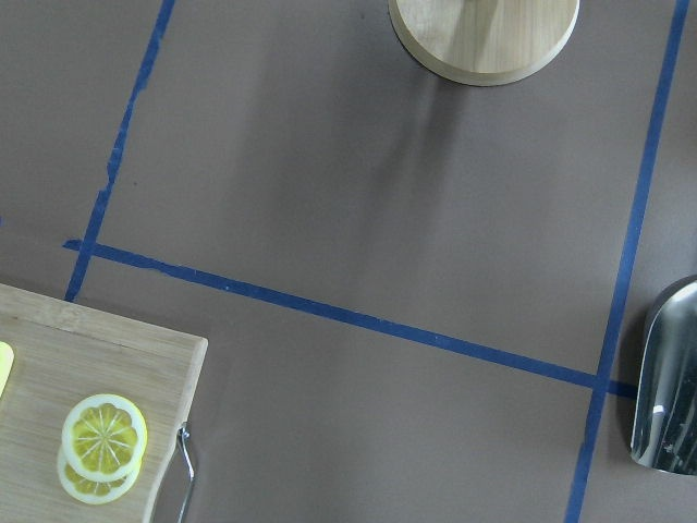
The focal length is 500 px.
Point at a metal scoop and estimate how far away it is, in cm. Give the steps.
Location: (664, 436)
Edge pixels: (663, 291), (663, 470)
Apparent span = 470 − 291 = 179 px
Physical span ≈ 12.9 cm
Depth = focal length × physical span ÷ apparent span = 500 × 12.9 ÷ 179 = 36.0 cm
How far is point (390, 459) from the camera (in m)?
0.368
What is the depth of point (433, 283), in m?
0.382
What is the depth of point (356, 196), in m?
0.390
